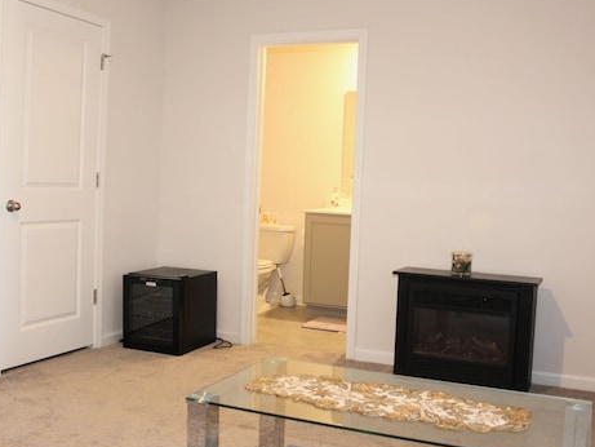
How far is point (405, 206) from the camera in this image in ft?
13.6

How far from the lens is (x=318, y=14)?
4.36 m

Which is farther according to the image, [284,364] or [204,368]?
[204,368]

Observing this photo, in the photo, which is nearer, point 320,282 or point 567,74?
point 567,74

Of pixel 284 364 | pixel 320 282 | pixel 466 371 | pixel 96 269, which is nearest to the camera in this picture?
pixel 284 364

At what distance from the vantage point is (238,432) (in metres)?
3.03

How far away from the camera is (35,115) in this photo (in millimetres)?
3895

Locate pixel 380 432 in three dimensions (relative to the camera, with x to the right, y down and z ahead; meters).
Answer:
(0.25, 0.63, 2.01)

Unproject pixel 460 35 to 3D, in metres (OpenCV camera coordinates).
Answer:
(0.98, -1.13, 3.98)

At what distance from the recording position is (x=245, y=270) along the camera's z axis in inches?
184

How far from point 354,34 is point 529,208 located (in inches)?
60.8

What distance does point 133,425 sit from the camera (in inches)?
121

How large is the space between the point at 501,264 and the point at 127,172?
2.54 m

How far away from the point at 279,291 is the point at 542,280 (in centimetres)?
280

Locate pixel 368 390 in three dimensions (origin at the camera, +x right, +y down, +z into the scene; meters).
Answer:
(0.26, 0.60, 2.42)

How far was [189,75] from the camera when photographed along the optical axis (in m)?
4.80

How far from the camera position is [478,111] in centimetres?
396

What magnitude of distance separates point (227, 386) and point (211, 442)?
0.67 ft

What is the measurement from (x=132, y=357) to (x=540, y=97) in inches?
115

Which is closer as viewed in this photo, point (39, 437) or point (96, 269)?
point (39, 437)

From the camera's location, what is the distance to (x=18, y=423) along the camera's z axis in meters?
3.05

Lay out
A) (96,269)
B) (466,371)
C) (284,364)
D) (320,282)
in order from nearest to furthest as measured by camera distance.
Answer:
(284,364) < (466,371) < (96,269) < (320,282)

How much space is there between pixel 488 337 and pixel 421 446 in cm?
96
